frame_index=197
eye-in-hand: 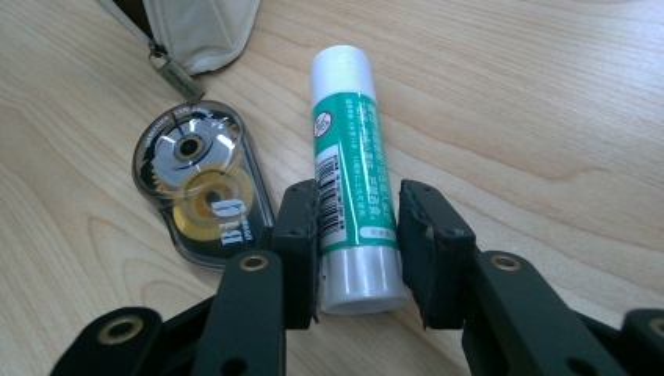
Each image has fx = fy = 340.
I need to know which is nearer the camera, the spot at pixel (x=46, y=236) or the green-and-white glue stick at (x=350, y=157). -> The green-and-white glue stick at (x=350, y=157).
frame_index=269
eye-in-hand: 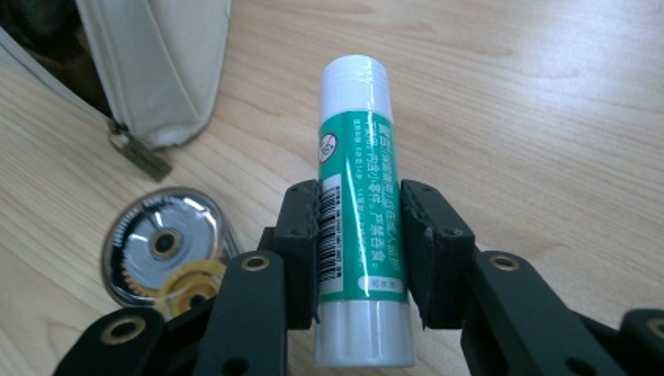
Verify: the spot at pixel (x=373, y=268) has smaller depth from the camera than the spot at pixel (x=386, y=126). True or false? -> True.
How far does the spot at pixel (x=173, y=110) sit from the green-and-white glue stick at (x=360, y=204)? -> Around 4.0 inches.
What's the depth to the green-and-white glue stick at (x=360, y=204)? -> Around 3.5 inches.
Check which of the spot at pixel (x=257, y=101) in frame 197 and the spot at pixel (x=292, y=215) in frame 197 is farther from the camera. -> The spot at pixel (x=257, y=101) in frame 197.
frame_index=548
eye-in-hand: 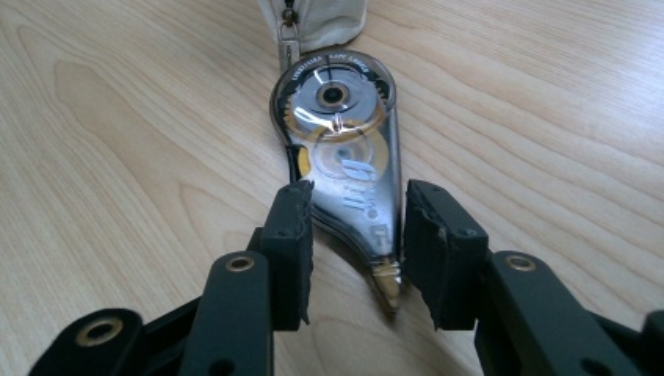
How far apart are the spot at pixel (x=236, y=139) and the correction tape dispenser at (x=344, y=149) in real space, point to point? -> Around 2.4 inches.
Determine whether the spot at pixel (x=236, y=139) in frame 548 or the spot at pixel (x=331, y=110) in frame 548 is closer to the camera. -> The spot at pixel (x=331, y=110) in frame 548.
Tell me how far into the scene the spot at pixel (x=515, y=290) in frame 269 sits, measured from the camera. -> Around 2.4 inches.
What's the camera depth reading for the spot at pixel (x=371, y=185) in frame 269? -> Around 3.7 inches.
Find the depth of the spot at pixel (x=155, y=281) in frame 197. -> Around 5.0 inches.
